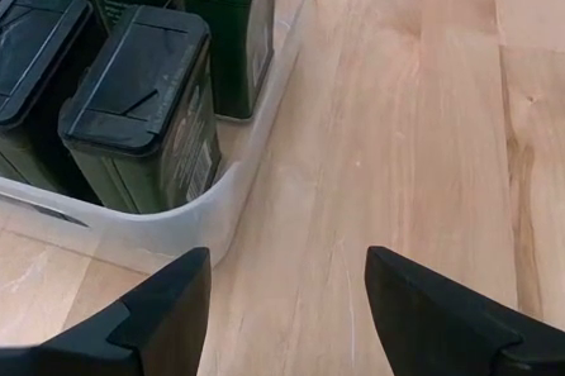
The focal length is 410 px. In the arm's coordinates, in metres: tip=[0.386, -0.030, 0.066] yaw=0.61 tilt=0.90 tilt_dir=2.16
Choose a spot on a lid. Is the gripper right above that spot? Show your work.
Lid: pixel (118, 112)
Spot straight below the gripper: (266, 333)
Gap right in the picture ≈ -0.047 m
Gap up in the picture ≈ 0.040 m
Picture right, in the arm's axes = (cos(yaw), sin(yaw)) = (cos(0.61), sin(0.61)) = (0.820, 0.573)
Picture up, in the arm's axes = (-sin(yaw), cos(yaw)) = (-0.573, 0.820)
Move = gap right × picture right + gap up × picture up = -0.047 × (0.820, 0.573) + 0.040 × (-0.573, 0.820) = (-0.061, 0.006) m
New position = tip + move = (0.386, -0.030) + (-0.061, 0.006) = (0.325, -0.024) m
Distance to move = √((-0.061)² + 0.006²) = 0.061 m
Lined up (within 0.02 m)? 0.061 ≥ 0.02, so no
